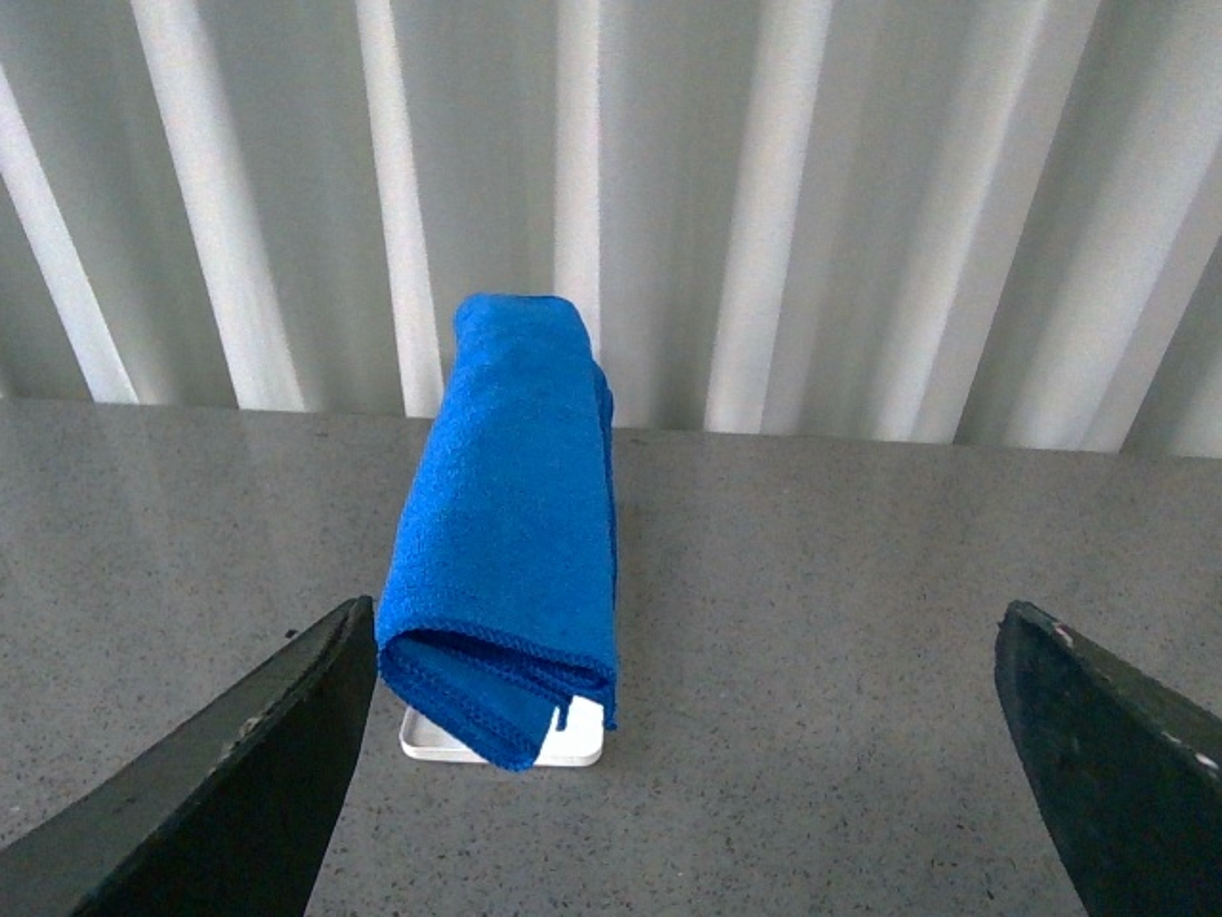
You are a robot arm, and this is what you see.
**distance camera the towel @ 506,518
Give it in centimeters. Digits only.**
32.4

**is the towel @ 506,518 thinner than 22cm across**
yes

